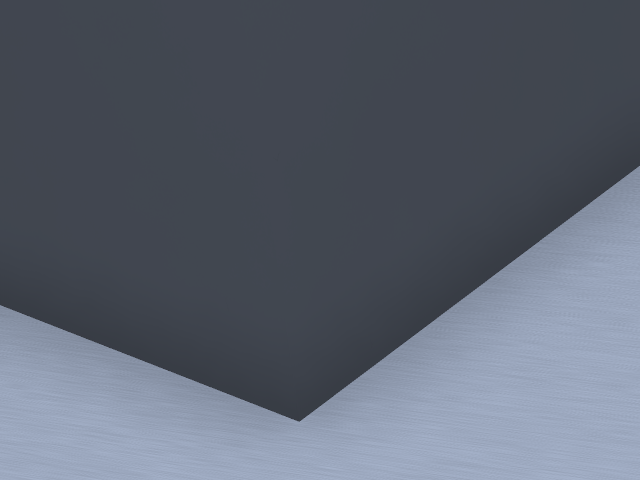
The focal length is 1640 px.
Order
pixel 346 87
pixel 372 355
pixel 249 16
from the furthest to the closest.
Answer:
1. pixel 372 355
2. pixel 346 87
3. pixel 249 16

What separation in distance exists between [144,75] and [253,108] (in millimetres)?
46

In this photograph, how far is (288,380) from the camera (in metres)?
0.533

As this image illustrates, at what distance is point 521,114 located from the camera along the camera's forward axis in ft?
1.966

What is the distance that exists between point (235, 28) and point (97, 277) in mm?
138

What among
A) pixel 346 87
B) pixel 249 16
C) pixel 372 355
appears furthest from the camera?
pixel 372 355

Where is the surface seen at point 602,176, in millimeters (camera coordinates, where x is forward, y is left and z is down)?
(656, -113, -25)

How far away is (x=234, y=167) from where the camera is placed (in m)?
0.505

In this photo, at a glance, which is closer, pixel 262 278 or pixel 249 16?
pixel 249 16

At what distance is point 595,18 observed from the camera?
0.624m

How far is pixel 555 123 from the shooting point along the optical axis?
61.9cm

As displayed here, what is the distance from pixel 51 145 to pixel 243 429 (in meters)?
0.119

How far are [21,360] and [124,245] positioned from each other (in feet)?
0.219

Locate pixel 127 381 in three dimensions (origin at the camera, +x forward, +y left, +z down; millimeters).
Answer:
(572, 67, 49)

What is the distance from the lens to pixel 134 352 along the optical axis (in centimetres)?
58.5

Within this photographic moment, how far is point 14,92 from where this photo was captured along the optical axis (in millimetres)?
565

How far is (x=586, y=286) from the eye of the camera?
0.595 metres

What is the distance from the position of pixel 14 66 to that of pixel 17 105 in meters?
0.015

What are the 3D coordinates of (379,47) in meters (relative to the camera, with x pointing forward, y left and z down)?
(0.526, -0.019, -0.062)

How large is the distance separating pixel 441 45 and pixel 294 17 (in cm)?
7.8

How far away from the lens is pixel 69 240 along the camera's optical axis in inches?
22.89

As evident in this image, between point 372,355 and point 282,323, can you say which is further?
point 372,355
